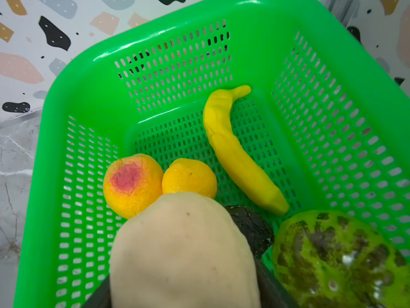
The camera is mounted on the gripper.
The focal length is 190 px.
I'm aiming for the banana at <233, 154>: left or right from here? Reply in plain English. To reach the banana at <233, 154>, the hand has to go right.
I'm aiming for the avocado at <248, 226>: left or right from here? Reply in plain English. To reach the avocado at <248, 226>, the hand has to go right.
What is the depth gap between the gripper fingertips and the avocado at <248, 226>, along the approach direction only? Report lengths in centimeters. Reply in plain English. Only counting the approach direction, the avocado at <248, 226> is forward of the fingertip plane by 4.7cm.
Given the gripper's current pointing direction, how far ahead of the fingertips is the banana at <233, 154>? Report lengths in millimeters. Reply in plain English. Measured along the approach axis, the fingertips are short of the banana at <233, 154> by 108mm.
